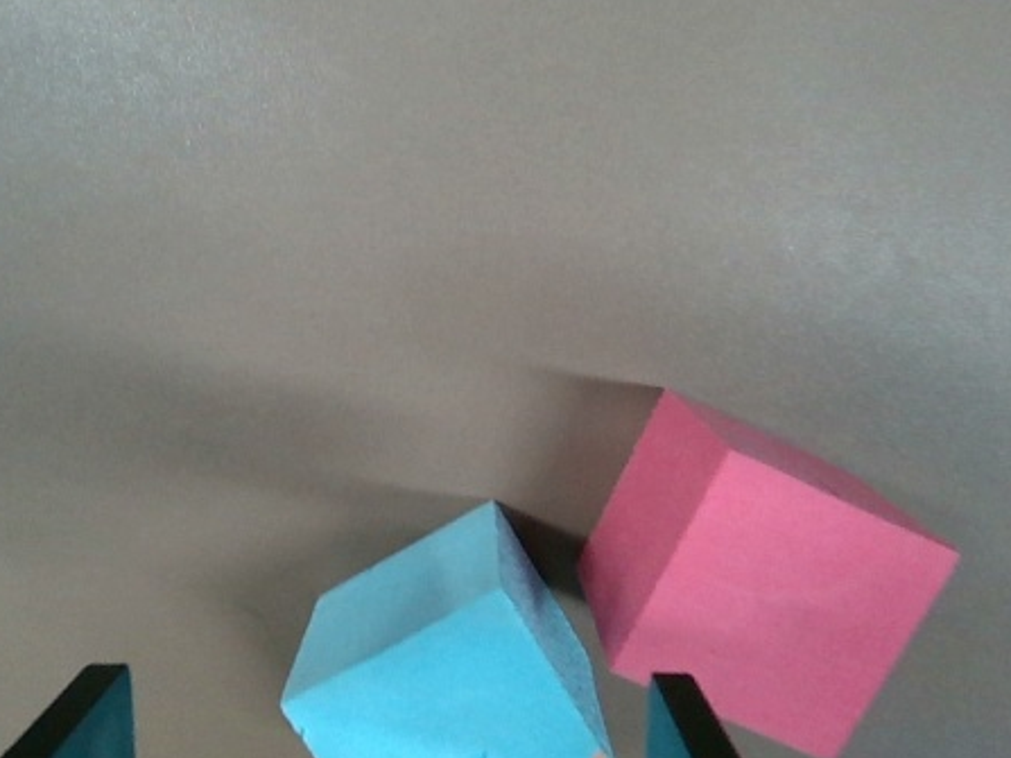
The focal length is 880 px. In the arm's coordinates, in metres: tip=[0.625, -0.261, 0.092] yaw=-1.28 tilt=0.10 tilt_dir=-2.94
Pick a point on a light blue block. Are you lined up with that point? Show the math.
Light blue block: at (444, 691)
Spot straight below the gripper: (407, 579)
Gap right in the image ≈ 0.009 m
Gap up in the image ≈ -0.018 m
Image right, in the arm's axes = (cos(yaw), sin(yaw)) = (cos(-1.28), sin(-1.28)) = (0.287, -0.958)
Image up, in the arm's axes = (-sin(yaw), cos(yaw)) = (0.958, 0.287)
Move = gap right · image right + gap up · image up = 0.009 · (0.287, -0.958) + (-0.018) · (0.958, 0.287) = (-0.015, -0.014) m
Goal = tip + move = (0.625, -0.261) + (-0.015, -0.014) = (0.610, -0.275) m
Distance to move = √((-0.015)² + (-0.014)²) = 0.021 m
Lined up (within 0.02 m)? 0.021 ≥ 0.02, so no
